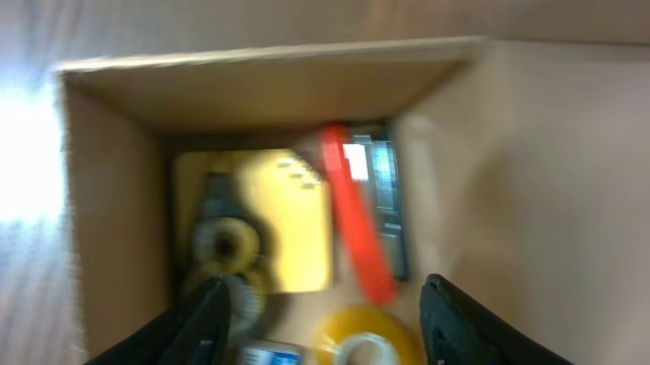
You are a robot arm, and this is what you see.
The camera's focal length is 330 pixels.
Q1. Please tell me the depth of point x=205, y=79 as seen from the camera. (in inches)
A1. 4.2 in

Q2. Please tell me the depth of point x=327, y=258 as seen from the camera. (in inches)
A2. 7.3 in

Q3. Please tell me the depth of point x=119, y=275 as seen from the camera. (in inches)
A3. 4.5 in

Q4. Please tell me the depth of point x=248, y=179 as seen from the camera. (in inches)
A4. 7.0 in

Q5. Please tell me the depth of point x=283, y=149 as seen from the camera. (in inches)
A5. 7.2 in

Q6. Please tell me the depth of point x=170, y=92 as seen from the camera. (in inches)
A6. 4.5 in

